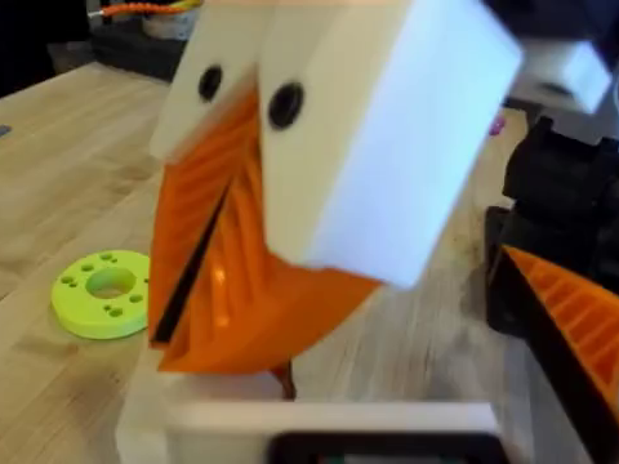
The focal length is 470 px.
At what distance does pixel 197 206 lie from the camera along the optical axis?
0.487 ft

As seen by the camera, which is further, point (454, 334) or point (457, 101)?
point (454, 334)

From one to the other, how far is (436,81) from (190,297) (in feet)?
0.279

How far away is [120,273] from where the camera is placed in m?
0.381

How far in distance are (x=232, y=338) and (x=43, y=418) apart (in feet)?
0.803

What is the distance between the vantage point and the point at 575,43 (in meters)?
0.108

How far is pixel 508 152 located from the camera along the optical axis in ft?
2.349

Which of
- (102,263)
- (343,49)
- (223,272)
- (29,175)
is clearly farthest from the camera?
(29,175)

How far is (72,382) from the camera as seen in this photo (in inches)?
12.27

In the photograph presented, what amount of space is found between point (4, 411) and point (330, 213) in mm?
302

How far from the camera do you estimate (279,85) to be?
109 mm

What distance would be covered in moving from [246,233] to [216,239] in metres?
0.013

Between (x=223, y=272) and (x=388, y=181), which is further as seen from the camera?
(x=223, y=272)

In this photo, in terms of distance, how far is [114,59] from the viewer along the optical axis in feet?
2.671

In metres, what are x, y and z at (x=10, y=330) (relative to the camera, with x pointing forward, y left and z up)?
(0.339, 0.224, -0.074)

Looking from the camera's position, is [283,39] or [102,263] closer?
[283,39]

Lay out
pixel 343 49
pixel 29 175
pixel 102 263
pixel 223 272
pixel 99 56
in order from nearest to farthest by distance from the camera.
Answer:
pixel 343 49, pixel 223 272, pixel 102 263, pixel 29 175, pixel 99 56

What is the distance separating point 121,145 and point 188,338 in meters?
0.528

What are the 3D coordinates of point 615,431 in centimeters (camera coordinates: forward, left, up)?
(8.8, -5.5, -3.6)

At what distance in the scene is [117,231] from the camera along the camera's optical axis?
17.74 inches

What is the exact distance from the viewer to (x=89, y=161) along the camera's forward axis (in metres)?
0.552

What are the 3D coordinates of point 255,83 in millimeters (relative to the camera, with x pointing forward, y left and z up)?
(130, 15, 41)

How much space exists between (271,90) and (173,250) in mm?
65
